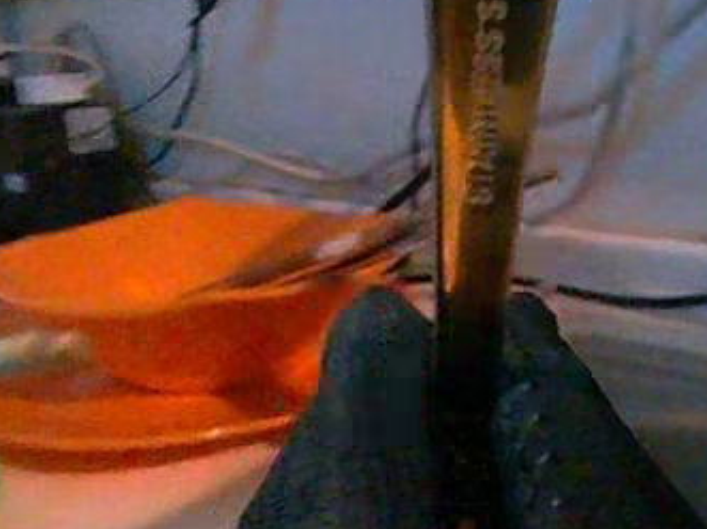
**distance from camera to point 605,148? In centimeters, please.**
44.7

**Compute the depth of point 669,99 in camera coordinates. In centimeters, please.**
41.8

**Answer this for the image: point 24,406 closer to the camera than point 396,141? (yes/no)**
yes

